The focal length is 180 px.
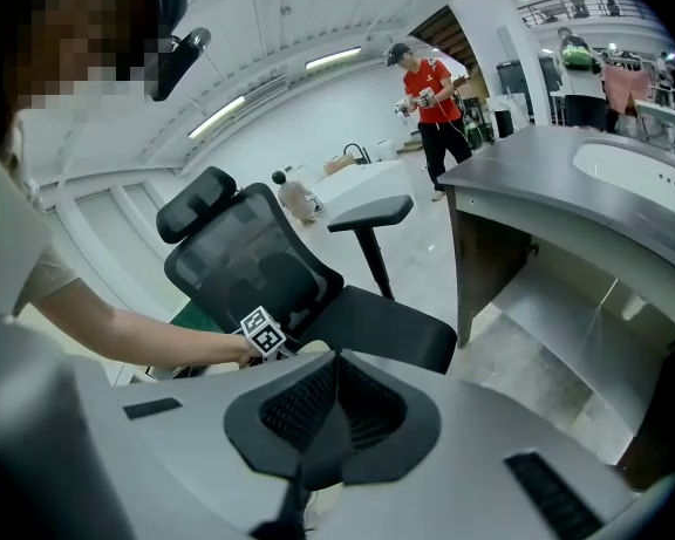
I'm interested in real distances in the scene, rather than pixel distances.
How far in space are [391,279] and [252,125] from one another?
15.388 feet

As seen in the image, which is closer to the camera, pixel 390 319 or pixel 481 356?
pixel 390 319

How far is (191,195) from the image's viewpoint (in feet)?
1.772

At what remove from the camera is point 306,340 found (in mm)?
608

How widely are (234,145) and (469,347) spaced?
5.296 metres

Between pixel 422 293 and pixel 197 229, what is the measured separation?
1.181 m

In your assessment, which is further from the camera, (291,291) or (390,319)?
(291,291)

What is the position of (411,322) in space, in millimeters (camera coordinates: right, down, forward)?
(182, 130, 407)

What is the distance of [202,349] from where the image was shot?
31.7cm

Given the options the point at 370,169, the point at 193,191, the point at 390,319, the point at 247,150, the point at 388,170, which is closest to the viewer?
the point at 390,319

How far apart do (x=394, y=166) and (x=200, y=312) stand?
2344 millimetres

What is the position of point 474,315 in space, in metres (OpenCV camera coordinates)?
(0.492, 0.168, 0.537)

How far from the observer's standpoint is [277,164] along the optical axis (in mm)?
3910

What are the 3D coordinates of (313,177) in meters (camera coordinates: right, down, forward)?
(-0.634, -2.404, 4.282)

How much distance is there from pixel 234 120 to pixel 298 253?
437.5 cm

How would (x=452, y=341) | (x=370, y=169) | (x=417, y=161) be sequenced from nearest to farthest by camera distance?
(x=452, y=341) < (x=370, y=169) < (x=417, y=161)

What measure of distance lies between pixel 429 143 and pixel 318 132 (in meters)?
3.457

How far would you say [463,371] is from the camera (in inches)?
23.27

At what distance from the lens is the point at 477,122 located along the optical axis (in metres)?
2.179

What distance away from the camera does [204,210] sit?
1.869 ft

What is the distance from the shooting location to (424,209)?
64.70 inches

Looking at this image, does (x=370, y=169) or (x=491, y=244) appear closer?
(x=491, y=244)

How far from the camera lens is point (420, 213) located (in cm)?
162.6
